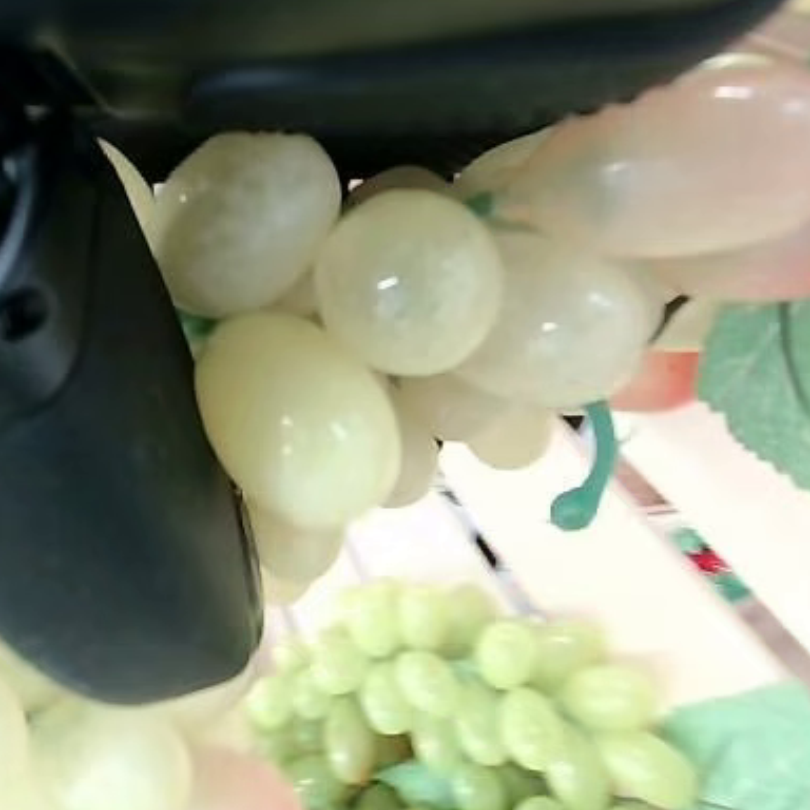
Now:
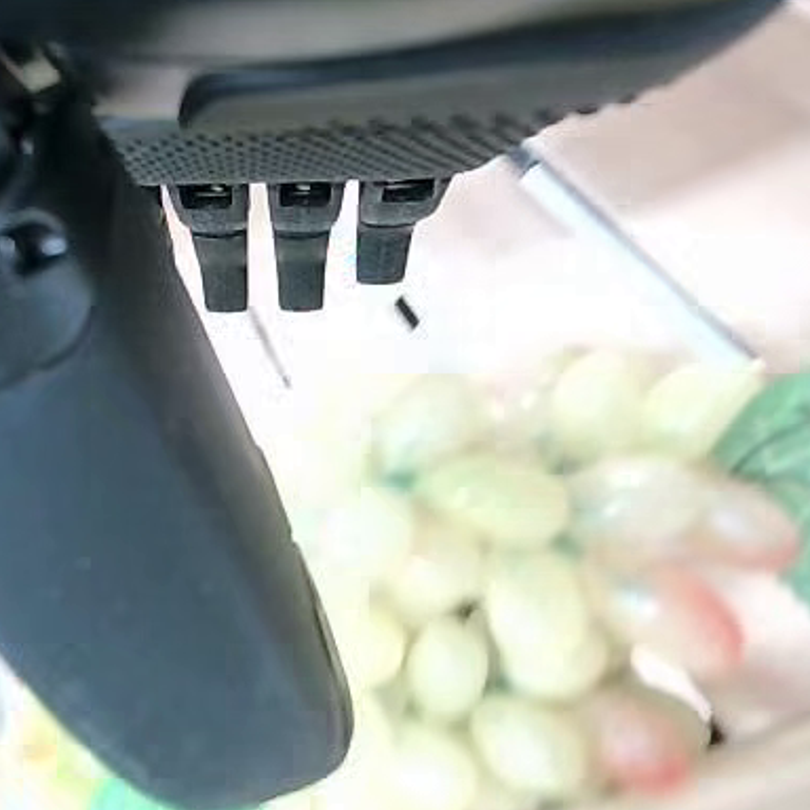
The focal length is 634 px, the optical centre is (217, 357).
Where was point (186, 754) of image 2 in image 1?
on the gripper
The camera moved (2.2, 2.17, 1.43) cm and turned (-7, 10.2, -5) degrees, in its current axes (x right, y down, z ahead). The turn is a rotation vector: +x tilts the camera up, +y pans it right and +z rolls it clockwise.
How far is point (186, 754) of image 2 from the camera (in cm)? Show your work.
Match in image 1: it moves with the camera, so can't triangulate
Depth by eye ~ 8.0 cm
